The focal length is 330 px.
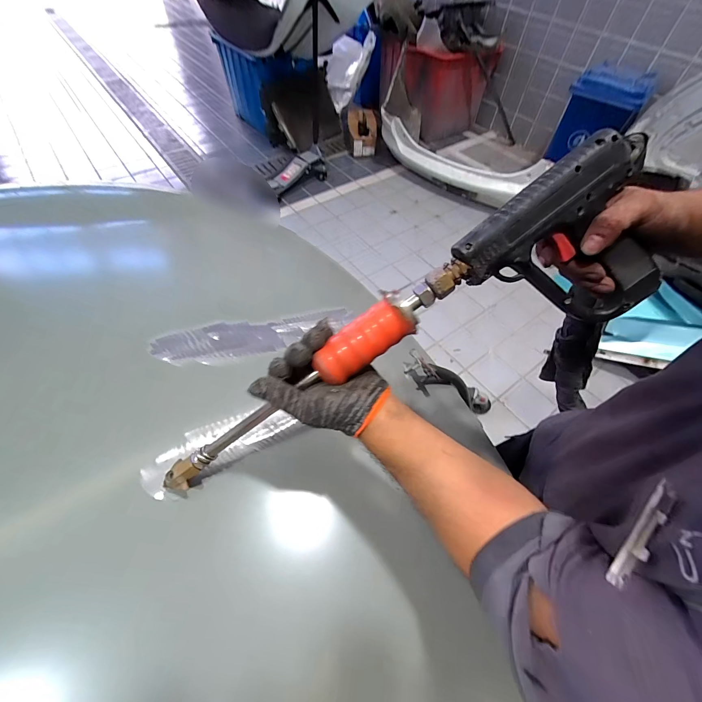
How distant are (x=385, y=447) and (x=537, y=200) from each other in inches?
10.86

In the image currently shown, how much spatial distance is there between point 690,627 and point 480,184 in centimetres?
264.7

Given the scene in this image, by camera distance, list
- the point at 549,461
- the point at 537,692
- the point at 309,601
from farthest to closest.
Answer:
1. the point at 309,601
2. the point at 549,461
3. the point at 537,692

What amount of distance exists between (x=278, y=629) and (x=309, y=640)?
136mm

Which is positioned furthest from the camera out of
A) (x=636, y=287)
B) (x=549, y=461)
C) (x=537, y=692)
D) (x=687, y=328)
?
(x=687, y=328)

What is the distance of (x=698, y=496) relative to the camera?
0.608 ft

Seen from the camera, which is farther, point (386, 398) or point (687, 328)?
point (687, 328)

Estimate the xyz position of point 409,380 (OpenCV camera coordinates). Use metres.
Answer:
(0.109, 0.055, 0.604)

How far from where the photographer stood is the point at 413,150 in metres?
2.42

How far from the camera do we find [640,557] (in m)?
0.19

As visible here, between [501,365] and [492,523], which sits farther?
[501,365]

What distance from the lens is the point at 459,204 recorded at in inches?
93.13

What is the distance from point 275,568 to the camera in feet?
4.83

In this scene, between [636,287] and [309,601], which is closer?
[636,287]

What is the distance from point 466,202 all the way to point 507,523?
2532 millimetres

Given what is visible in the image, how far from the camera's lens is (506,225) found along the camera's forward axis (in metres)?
0.30

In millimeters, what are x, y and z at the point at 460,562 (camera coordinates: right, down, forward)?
(108, 209, 322)

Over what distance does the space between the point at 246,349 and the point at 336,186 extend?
233.6cm

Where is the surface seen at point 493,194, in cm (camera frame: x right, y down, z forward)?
(103.2, -112.9, 235.0)

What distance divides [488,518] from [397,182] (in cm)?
272.2

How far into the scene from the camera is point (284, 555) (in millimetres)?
1524

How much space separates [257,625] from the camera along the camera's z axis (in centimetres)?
132.5

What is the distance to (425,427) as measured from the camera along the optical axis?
1.127 feet
